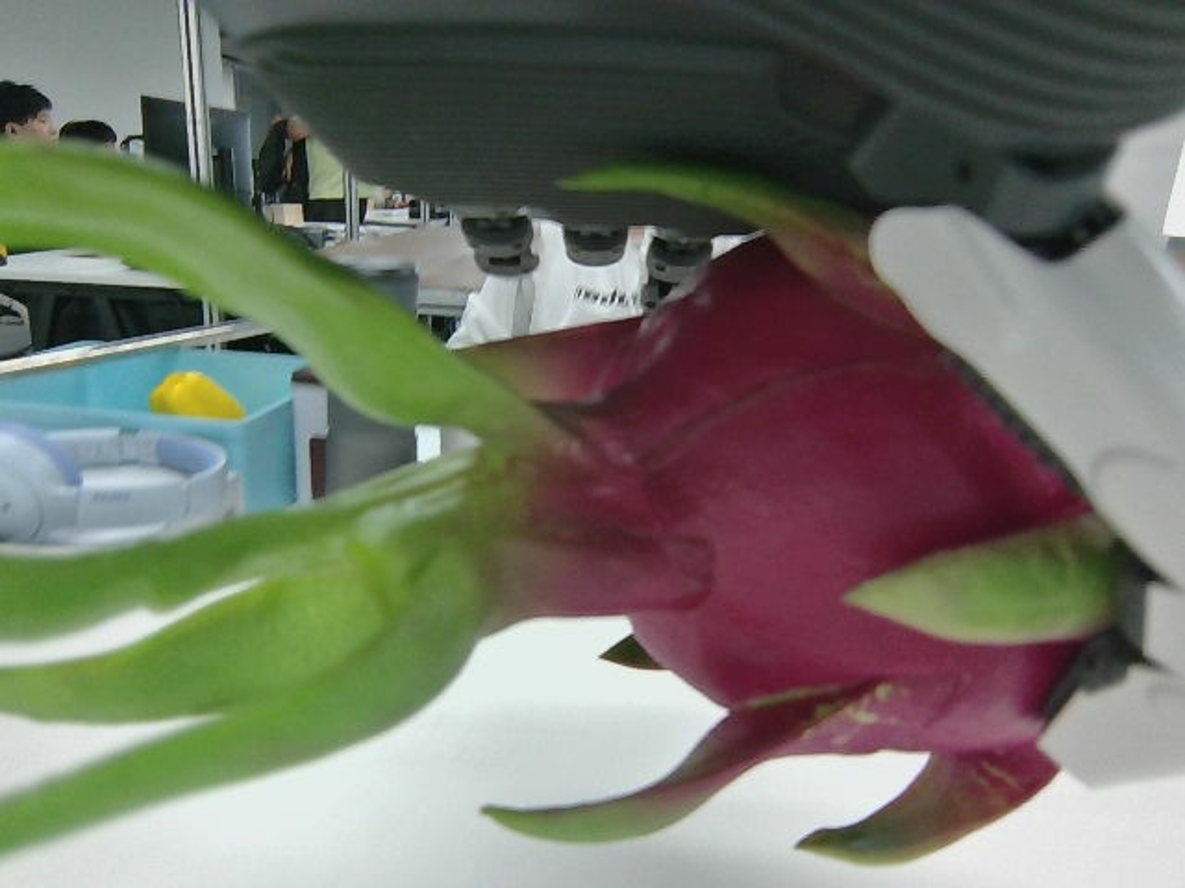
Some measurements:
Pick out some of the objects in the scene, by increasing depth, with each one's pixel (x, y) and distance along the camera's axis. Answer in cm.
white headphones: [97, 485], 54.1 cm
yellow object: [180, 393], 80.4 cm
light blue plastic bin: [112, 391], 86.0 cm

